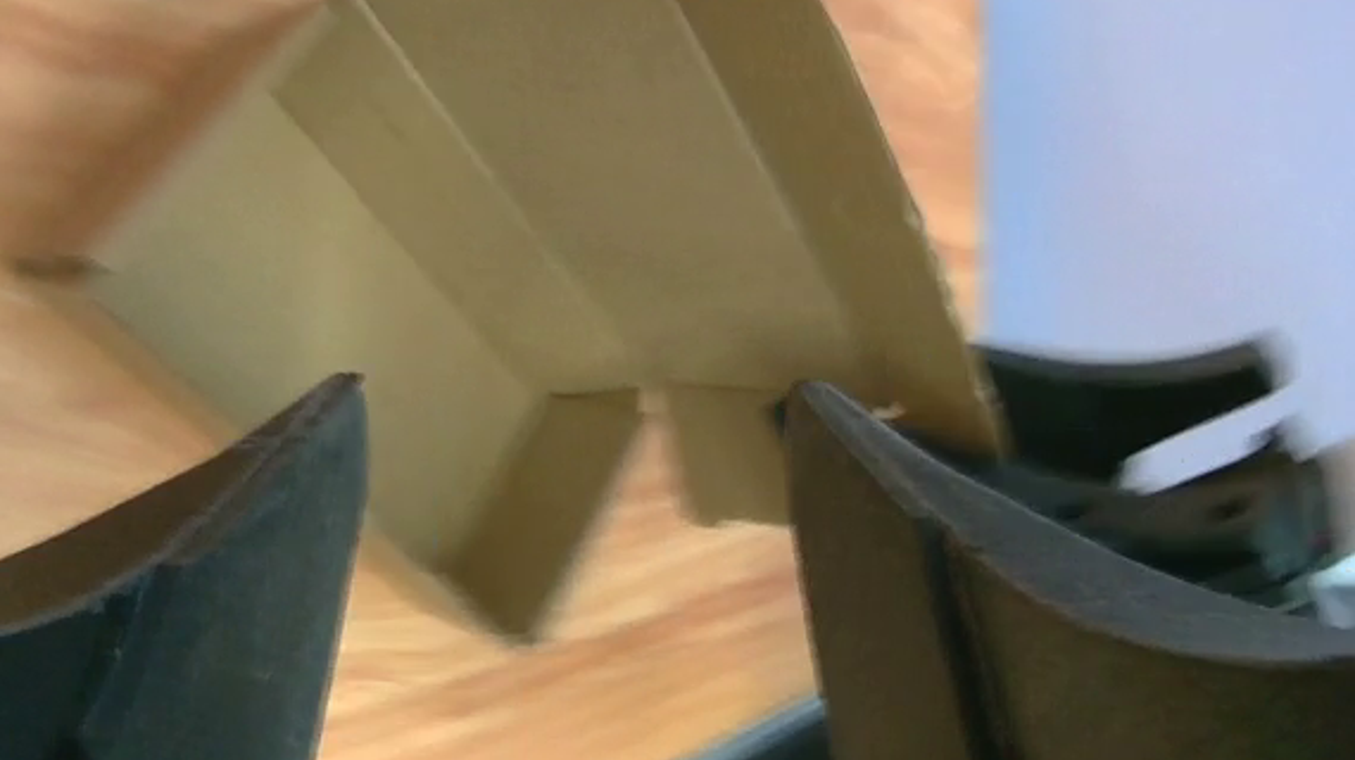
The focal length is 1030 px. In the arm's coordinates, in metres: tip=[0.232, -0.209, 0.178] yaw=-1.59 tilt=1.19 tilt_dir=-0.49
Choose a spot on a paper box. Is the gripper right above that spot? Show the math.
Paper box: pixel (519, 191)
Spot straight below the gripper: (67, 376)
Error right in the image ≈ 0.095 m
Error up in the image ≈ 0.054 m
Image right, in the arm's axes = (cos(yaw), sin(yaw)) = (cos(-1.59), sin(-1.59)) = (-0.019, -1.000)
Image up, in the arm's axes = (-sin(yaw), cos(yaw)) = (1.000, -0.019)
Move = error right · image right + error up · image up = 0.095 · (-0.019, -1.000) + 0.054 · (1.000, -0.019) = (0.052, -0.096) m
New position = tip + move = (0.232, -0.209) + (0.052, -0.096) = (0.284, -0.305) m
Distance to move = √(0.052² + (-0.096)²) = 0.109 m
Lined up (within 0.02 m)? 0.109 ≥ 0.02, so no
